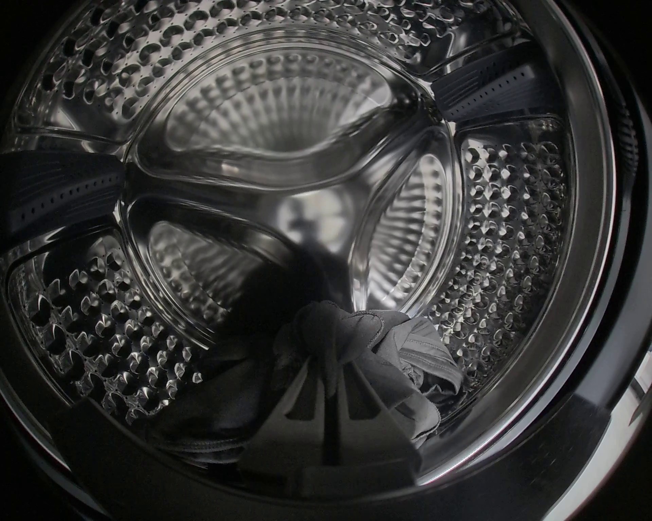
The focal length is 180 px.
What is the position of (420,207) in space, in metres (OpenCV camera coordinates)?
(0.148, -0.082, 0.245)

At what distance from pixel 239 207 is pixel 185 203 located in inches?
2.80

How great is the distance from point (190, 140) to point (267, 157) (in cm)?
9.4

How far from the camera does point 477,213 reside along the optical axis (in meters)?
0.218

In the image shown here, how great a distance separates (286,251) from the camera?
19.4 cm

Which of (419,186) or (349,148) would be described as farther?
(419,186)

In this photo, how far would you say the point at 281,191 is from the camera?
0.173 metres

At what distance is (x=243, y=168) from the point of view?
0.527ft

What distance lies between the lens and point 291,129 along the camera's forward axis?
16.0 centimetres

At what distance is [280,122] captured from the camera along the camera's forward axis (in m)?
0.155

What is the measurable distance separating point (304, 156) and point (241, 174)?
0.067 meters

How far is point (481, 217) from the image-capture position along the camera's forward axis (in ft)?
0.703

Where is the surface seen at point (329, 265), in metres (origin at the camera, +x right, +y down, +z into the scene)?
(0.006, 0.007, 0.205)

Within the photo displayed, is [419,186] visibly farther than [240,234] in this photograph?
Yes

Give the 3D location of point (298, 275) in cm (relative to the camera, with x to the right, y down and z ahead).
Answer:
(-3.1, 1.8, 20.5)

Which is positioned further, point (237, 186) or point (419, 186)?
point (419, 186)

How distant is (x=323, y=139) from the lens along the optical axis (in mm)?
169

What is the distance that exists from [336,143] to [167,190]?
0.664ft

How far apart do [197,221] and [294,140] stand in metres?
0.143

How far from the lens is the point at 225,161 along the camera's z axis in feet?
0.511

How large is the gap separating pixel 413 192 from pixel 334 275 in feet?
0.561
